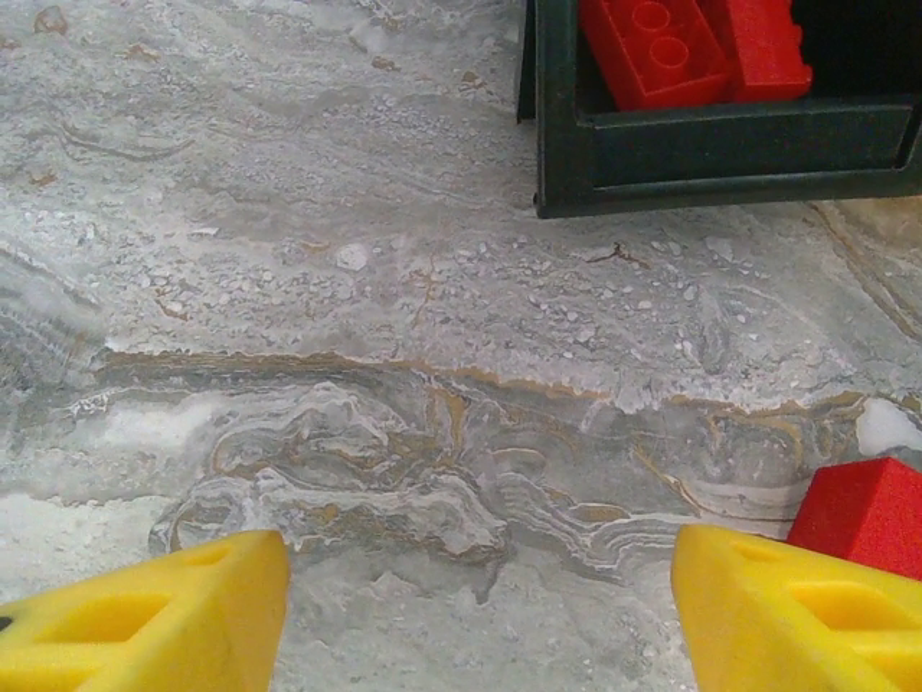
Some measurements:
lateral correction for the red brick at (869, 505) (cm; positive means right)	9.7
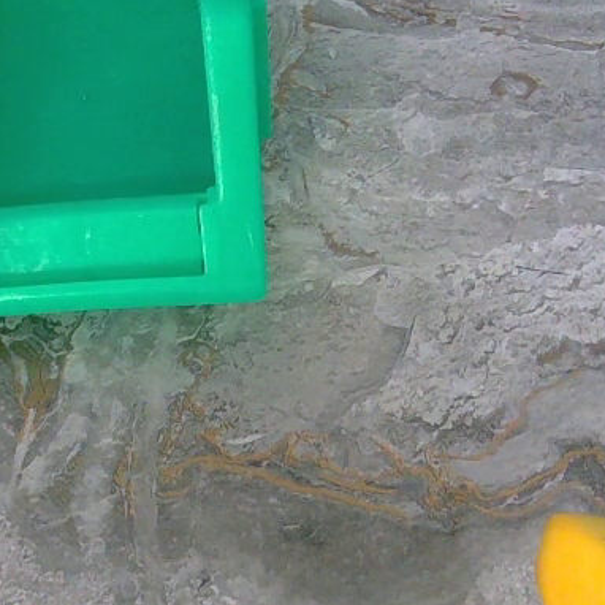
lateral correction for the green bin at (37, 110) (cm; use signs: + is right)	-6.9
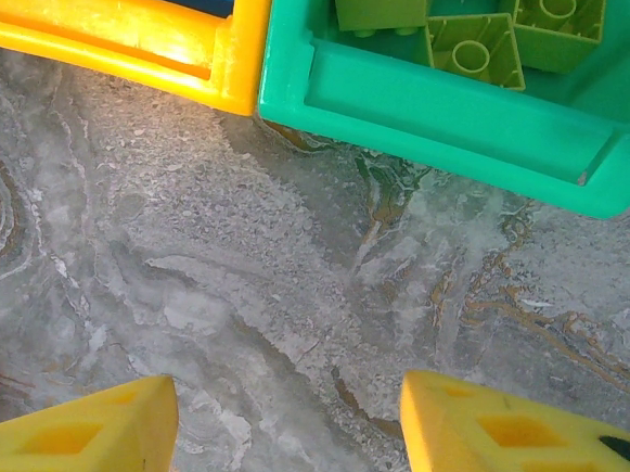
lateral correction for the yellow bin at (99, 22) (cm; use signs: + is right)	-6.4
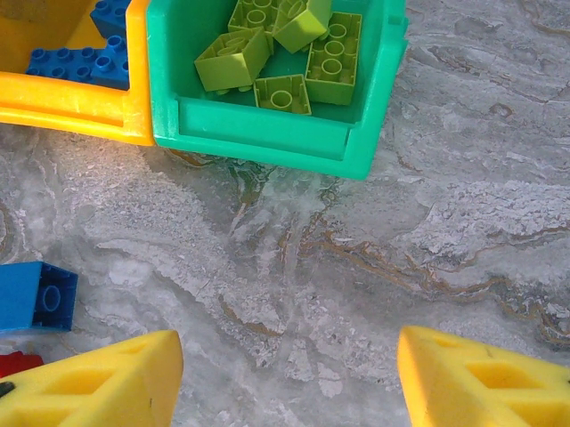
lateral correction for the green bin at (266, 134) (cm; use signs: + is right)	-1.1
